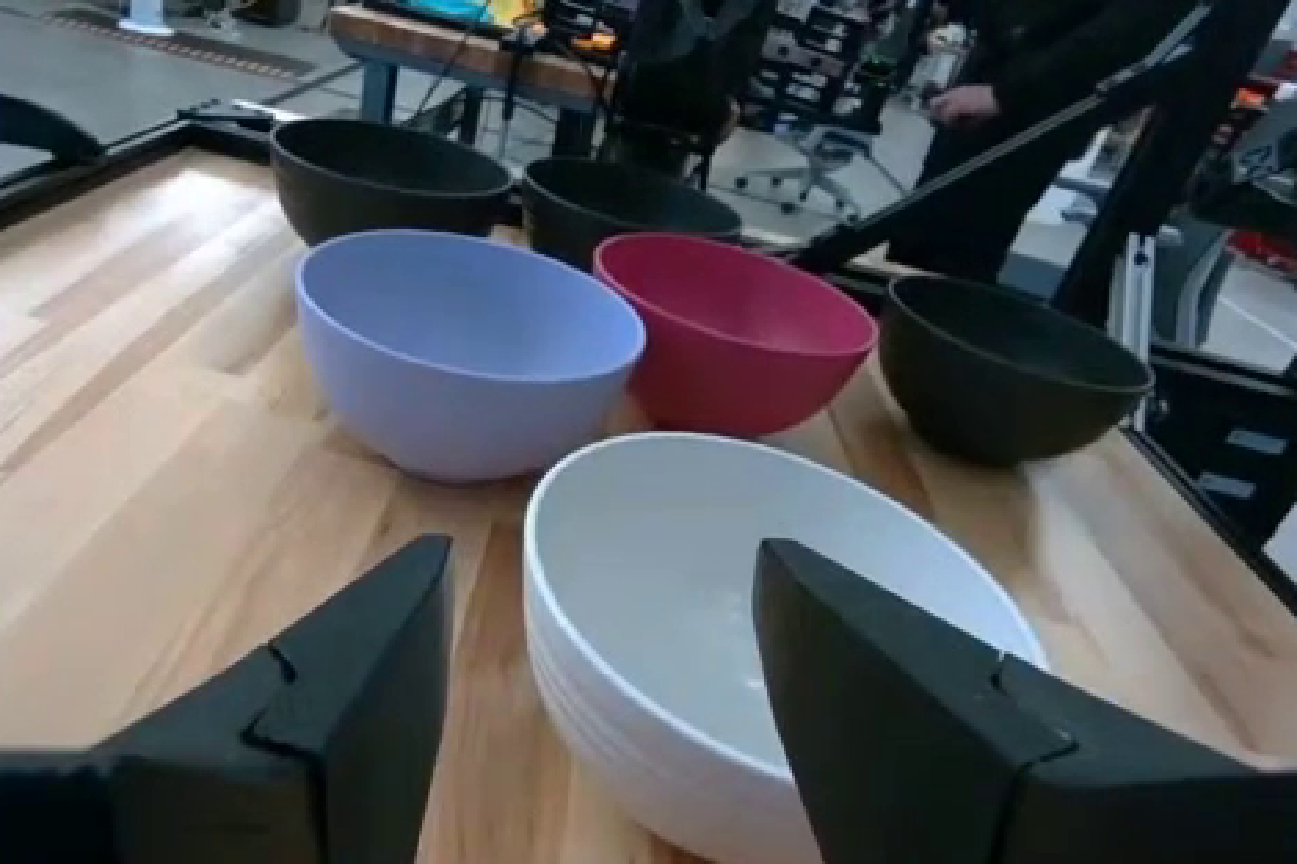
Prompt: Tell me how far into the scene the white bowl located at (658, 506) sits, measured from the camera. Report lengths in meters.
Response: 0.320 meters or so.

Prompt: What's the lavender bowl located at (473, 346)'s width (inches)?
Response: Close to 5.0 inches.

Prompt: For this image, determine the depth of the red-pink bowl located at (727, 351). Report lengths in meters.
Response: It's 0.416 meters away.

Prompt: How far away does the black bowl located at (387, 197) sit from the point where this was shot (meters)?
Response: The camera is 0.499 meters from the black bowl located at (387, 197).

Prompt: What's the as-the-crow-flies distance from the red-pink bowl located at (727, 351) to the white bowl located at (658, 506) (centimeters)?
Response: The distance is about 12.4 centimeters.

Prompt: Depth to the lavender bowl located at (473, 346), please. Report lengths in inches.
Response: Its depth is about 17.9 inches.

